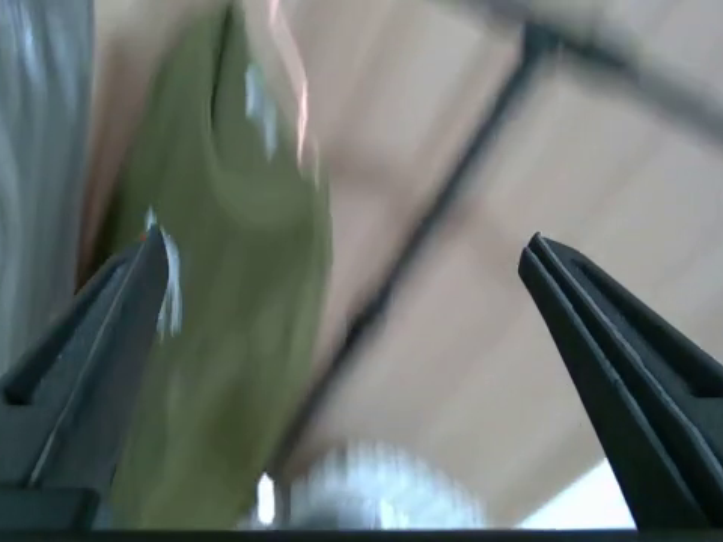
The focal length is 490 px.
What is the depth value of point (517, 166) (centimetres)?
70.5 centimetres
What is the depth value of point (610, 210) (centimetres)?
76.5 centimetres
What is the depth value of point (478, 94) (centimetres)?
63.3 centimetres
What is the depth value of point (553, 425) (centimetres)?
109.7 centimetres
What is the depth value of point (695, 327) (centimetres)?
90.3 centimetres
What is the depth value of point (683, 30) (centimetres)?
60.3 centimetres
